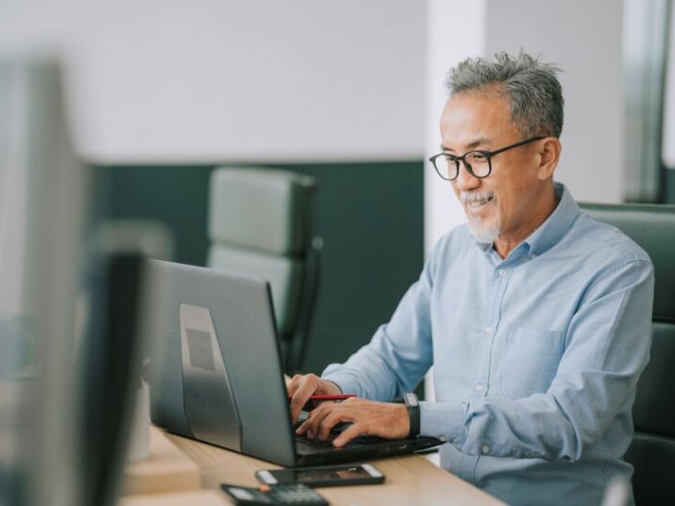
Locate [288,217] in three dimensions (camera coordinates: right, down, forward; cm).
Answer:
(-13, -9, 250)

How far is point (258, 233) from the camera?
258 cm

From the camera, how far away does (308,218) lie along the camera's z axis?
98.0 inches

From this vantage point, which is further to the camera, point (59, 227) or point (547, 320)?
point (547, 320)

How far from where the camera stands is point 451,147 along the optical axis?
6.01 ft

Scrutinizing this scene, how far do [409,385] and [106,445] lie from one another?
4.86 feet

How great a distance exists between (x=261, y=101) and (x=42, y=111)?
332 cm

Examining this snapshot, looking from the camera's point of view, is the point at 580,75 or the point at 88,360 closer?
the point at 88,360

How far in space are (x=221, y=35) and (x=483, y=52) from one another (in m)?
1.22

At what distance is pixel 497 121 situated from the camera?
1797 mm

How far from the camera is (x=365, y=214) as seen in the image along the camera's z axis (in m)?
3.81

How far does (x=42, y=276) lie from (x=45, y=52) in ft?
0.37

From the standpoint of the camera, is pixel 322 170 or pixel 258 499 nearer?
pixel 258 499

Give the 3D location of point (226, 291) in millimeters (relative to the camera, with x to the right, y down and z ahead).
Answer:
(-163, 57, 1435)

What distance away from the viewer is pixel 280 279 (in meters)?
2.50

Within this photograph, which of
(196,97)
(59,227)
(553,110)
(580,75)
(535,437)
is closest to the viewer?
(59,227)

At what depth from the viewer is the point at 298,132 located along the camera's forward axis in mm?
3780

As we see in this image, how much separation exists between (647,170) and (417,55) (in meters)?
1.07

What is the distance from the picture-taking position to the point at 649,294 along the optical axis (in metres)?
1.67

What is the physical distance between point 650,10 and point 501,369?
80.0 inches

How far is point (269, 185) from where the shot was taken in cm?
254

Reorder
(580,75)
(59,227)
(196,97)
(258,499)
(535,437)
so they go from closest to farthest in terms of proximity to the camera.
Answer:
(59,227)
(258,499)
(535,437)
(580,75)
(196,97)

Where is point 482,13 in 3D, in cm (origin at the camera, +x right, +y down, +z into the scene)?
(41, -68, 279)
